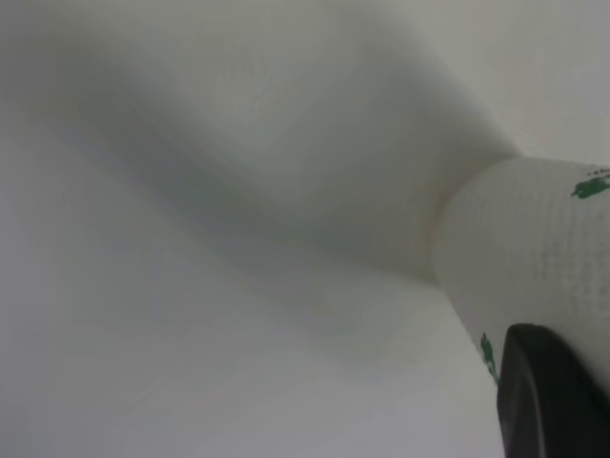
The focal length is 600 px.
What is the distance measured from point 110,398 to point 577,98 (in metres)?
0.197

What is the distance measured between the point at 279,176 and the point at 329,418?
9.7 cm

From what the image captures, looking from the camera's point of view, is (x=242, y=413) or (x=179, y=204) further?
(x=242, y=413)

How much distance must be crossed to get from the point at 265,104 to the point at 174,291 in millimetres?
69

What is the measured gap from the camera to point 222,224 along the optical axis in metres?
0.202

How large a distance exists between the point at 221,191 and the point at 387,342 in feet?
0.286

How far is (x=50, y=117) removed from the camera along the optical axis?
179mm

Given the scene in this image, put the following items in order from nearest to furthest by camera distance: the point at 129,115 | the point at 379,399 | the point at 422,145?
the point at 129,115 < the point at 422,145 < the point at 379,399

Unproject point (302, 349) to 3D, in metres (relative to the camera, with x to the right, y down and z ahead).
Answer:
(-0.001, 0.045, 0.222)

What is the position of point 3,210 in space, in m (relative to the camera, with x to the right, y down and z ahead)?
(-0.089, -0.005, 0.182)

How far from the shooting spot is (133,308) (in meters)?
0.201

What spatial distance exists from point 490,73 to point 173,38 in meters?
0.107

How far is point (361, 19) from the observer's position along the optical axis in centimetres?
19.6

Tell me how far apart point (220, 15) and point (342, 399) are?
0.144 m

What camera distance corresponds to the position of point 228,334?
212 millimetres

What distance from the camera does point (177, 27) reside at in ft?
0.599

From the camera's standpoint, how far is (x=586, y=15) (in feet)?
0.703

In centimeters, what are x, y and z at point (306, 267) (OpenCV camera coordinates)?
(0.1, 1.4, 21.4)

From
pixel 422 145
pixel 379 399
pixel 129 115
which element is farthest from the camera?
pixel 379 399

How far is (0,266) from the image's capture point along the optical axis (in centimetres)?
18.6

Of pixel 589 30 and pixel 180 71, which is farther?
pixel 589 30

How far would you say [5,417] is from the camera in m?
0.199

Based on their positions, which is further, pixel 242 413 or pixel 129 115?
pixel 242 413
